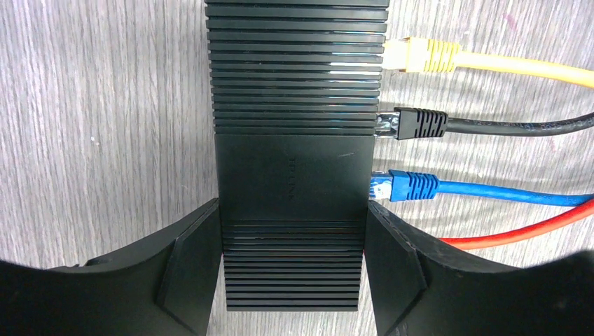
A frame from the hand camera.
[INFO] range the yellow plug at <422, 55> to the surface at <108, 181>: 0.159 metres
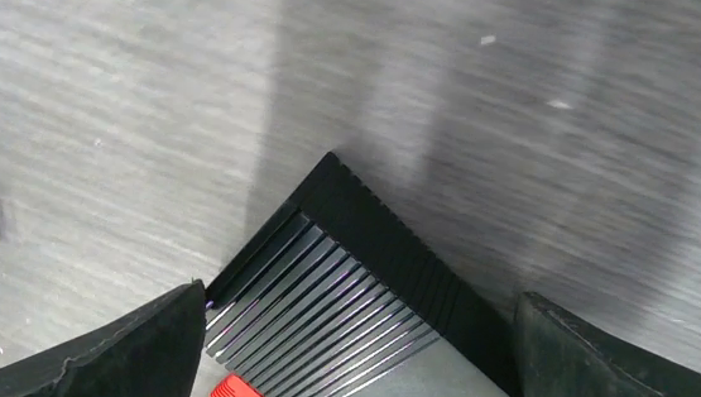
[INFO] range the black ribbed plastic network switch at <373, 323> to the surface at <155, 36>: 0.096 metres
